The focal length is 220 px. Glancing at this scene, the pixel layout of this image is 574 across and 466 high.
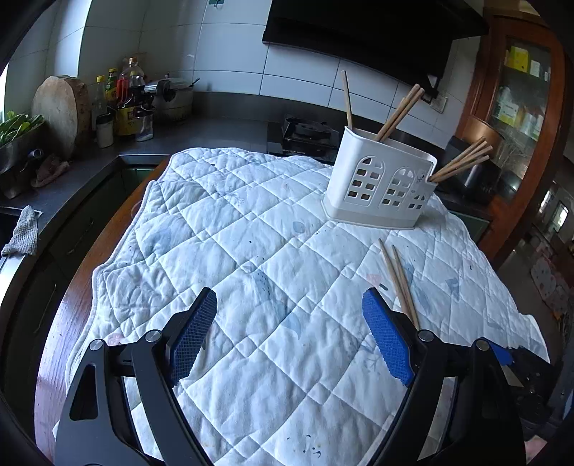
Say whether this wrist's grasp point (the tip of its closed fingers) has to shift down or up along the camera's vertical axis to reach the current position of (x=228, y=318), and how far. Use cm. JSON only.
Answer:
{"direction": "down", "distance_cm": 4.7}

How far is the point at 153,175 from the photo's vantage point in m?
0.376

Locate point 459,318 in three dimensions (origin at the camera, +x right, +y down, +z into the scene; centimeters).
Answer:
(24.6, 12.6, 23.3)

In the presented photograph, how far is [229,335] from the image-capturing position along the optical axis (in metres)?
0.180

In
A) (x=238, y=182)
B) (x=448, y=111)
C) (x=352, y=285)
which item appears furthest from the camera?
(x=448, y=111)

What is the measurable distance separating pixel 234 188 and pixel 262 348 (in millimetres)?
276

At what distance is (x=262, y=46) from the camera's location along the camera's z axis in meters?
0.715

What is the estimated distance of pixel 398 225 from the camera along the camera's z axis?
375 millimetres

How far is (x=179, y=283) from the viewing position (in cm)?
21.1

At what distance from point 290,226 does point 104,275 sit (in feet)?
0.832

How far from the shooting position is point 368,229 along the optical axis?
35.4cm

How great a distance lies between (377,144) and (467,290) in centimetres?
29.2

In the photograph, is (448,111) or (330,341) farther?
(448,111)

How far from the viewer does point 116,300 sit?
0.535ft

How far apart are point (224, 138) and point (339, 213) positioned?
49.6 cm

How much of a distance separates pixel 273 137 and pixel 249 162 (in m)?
0.302

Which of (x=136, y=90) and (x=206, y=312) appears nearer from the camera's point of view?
(x=206, y=312)

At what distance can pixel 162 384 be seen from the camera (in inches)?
1.84

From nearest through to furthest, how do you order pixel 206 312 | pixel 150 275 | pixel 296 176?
pixel 206 312
pixel 150 275
pixel 296 176

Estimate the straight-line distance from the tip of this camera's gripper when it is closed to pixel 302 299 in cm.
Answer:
10.5

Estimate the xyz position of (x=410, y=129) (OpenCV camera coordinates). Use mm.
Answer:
(675, -571, 1006)

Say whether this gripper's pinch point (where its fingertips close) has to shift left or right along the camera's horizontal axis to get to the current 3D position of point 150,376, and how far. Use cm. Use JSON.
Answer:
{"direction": "left", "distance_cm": 4.4}

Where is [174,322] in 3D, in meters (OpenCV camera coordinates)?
(-0.048, 0.038, 0.079)

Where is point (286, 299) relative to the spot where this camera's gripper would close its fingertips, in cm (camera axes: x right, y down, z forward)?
(-0.3, 3.6, 9.2)

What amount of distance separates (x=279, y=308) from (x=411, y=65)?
118.2 centimetres

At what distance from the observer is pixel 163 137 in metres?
0.589
